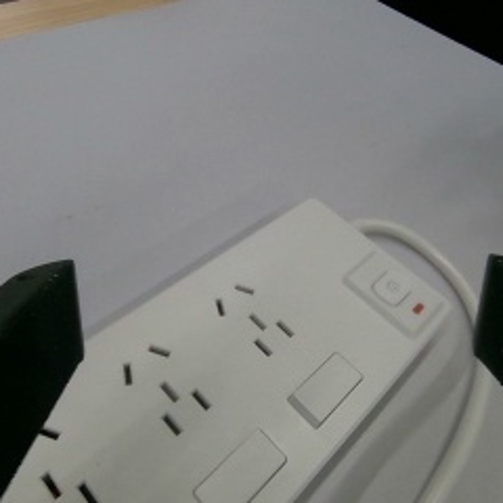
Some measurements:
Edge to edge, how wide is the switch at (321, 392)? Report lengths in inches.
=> 0.5 in.
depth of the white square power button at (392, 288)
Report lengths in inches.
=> 7.8 in.
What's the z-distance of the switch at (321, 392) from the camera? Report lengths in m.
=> 0.162 m.
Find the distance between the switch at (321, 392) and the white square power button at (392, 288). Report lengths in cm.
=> 6.2 cm.
